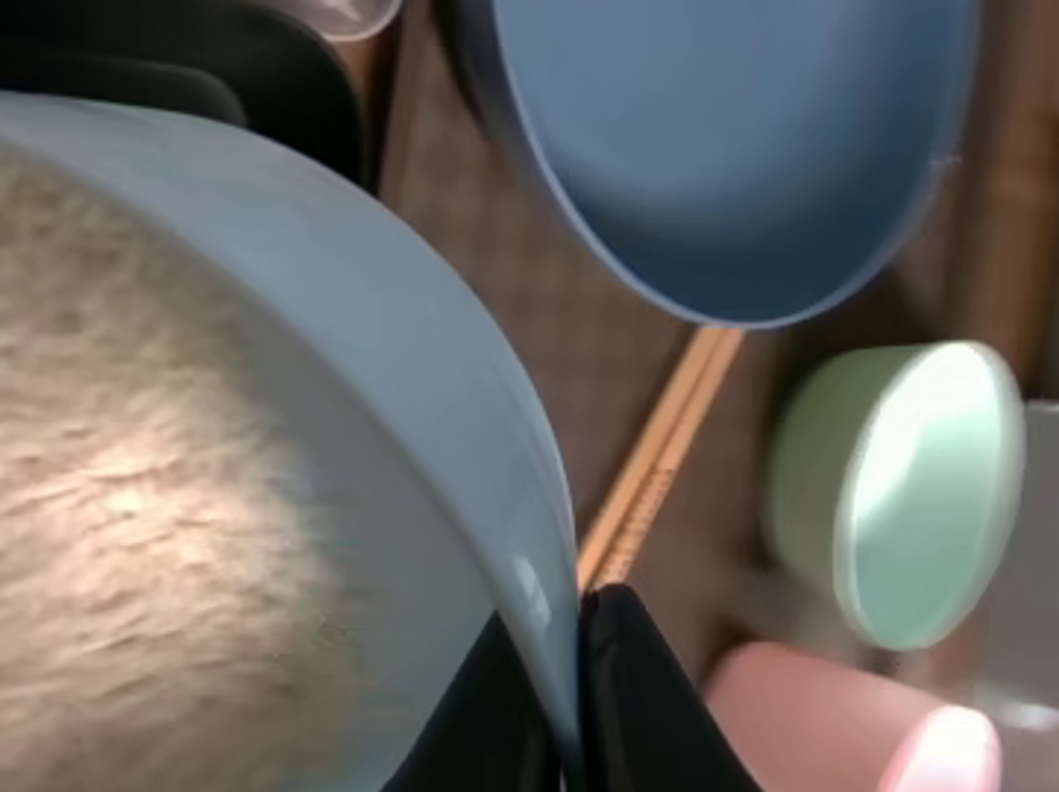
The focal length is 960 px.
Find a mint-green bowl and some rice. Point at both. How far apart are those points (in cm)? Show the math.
Mint-green bowl: pixel (893, 473), depth ≈ 41.8 cm
Rice: pixel (13, 538), depth ≈ 11.4 cm
Difference in the image plane ≈ 21.8 cm
Depth difference = 41.8 − 11.4 = 30.4 cm
Total distance = √(difference in the image plane² + depth difference²) = √(21.8² + 30.4²) = 37.4 cm
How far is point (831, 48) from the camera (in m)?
0.343
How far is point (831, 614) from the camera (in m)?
0.417
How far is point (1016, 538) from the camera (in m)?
0.493
